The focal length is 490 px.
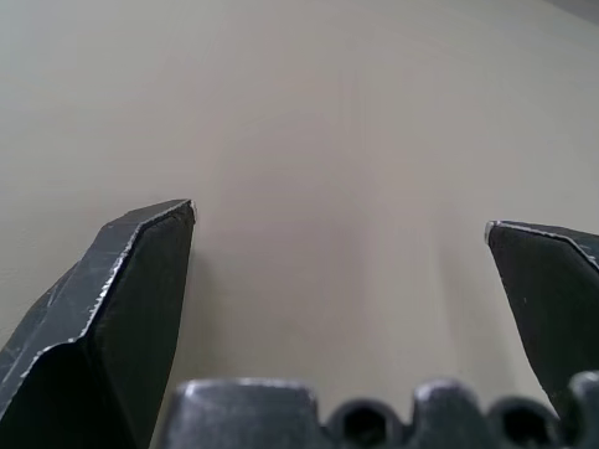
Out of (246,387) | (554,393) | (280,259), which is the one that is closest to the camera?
(246,387)

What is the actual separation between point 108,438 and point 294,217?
0.220 ft

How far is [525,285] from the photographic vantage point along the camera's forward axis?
0.091m

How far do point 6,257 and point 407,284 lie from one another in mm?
87

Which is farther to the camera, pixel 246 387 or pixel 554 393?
pixel 554 393

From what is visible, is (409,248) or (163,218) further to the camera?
(409,248)

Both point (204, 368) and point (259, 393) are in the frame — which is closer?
point (259, 393)

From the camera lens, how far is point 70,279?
66 mm

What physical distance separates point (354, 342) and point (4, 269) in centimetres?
7.1

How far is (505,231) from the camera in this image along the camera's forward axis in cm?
9.7

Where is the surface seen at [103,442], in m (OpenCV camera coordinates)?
(-0.026, 0.029, 0.066)

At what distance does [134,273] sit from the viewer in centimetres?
6.9

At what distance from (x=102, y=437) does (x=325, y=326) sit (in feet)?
0.174

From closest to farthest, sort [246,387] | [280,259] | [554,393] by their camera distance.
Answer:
[246,387]
[554,393]
[280,259]

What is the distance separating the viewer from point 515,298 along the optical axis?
3.72 inches

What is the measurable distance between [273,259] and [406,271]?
3.4cm

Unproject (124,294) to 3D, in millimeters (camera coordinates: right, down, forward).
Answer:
(-23, 9, 65)

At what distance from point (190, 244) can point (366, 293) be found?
1.67 inches

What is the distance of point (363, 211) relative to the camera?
0.422ft

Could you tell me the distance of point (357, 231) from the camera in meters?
0.124

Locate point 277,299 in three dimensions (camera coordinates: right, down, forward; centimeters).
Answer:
(-0.5, 1.6, 10.7)

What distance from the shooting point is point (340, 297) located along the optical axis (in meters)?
0.113

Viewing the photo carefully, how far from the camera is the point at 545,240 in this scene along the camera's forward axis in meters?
0.082
